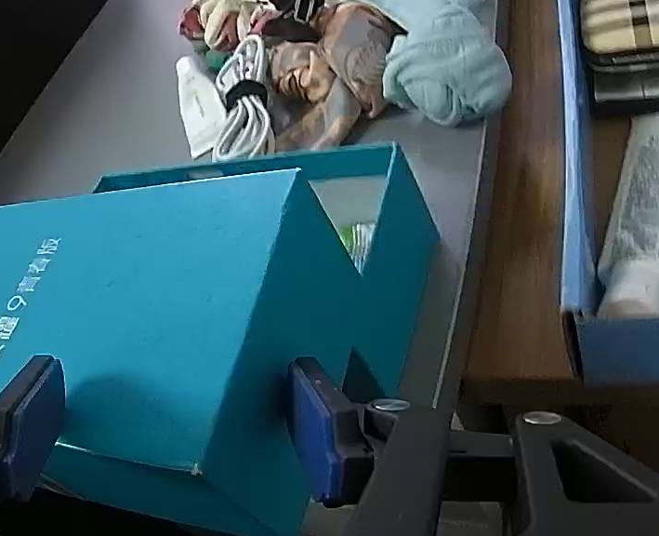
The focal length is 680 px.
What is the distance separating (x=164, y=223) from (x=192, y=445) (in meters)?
0.064

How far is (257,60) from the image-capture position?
383mm

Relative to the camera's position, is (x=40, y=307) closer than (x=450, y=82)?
Yes

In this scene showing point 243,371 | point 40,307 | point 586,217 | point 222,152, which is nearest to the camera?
point 243,371

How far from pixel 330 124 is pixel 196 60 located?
0.172 meters

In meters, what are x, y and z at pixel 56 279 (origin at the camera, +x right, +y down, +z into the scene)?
(-0.069, 0.004, 0.169)

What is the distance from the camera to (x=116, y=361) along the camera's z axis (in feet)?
0.469

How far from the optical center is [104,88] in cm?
51.7

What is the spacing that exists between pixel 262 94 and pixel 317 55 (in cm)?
4.2

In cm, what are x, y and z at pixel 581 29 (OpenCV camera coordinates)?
(13.0, -11.3, 31.7)

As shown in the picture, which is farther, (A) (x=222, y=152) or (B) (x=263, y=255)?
(A) (x=222, y=152)

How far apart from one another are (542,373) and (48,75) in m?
0.514

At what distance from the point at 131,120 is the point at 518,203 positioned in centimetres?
27.7

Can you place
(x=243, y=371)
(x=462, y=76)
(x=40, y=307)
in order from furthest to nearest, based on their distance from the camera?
(x=462, y=76)
(x=40, y=307)
(x=243, y=371)

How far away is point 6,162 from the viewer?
1.681 feet

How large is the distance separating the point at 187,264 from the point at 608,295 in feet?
0.538

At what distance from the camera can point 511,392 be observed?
0.913ft

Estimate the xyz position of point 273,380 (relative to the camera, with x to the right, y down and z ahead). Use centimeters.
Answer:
(-1.1, 2.3, 14.4)

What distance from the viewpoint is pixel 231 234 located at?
0.158 metres

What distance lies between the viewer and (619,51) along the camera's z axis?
0.983 feet

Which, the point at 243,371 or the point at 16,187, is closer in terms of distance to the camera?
the point at 243,371

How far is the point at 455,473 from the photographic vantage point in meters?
0.093

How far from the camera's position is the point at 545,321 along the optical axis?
28.2 centimetres
